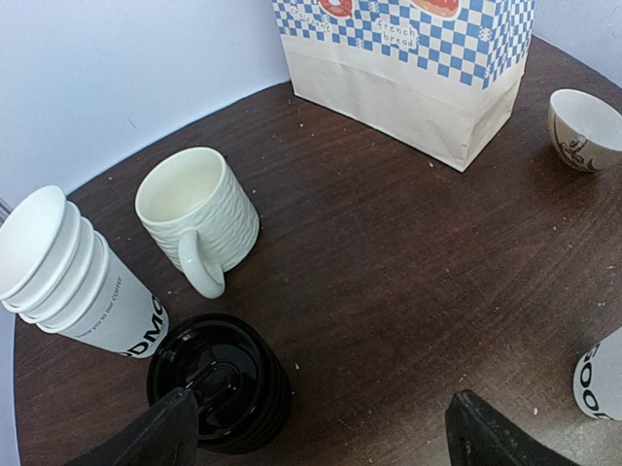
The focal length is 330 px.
Query: what depth is the surface at (x=243, y=32) at
I need it in m.
Result: 0.429
Query: what depth is the surface at (x=235, y=191) at
I need it in m.
Result: 0.276
Query: what depth is the surface at (x=109, y=105) at
I need it in m.
Result: 0.410
Query: what depth is the surface at (x=593, y=275) at
I need it in m.
Result: 0.239
Query: what depth is the surface at (x=169, y=348) at
I need it in m.
Result: 0.196
Query: what depth is the surface at (x=82, y=188) at
I need it in m.
Result: 0.441
Query: If I'm looking through this camera, how far away is the surface at (x=146, y=42)? I need it in m.
Result: 0.372
